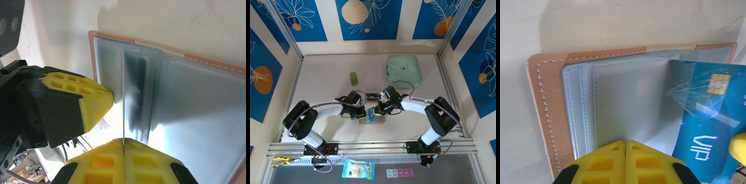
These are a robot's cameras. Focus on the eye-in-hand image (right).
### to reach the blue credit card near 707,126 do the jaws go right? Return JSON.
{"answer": true}

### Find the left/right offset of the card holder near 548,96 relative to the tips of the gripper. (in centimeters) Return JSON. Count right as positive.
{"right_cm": -3}

